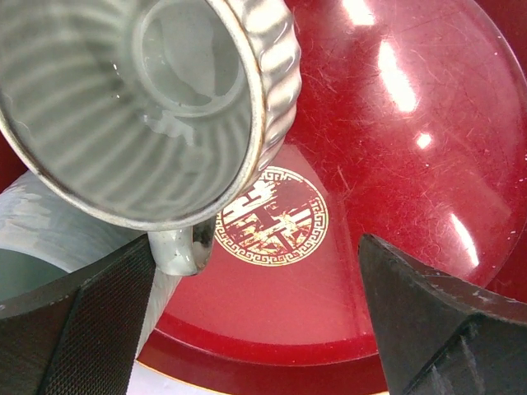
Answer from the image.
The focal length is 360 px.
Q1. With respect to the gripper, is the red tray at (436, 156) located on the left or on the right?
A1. Right.

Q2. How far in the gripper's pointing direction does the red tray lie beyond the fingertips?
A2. Around 4.7 centimetres.

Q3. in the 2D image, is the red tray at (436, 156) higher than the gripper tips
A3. Yes.

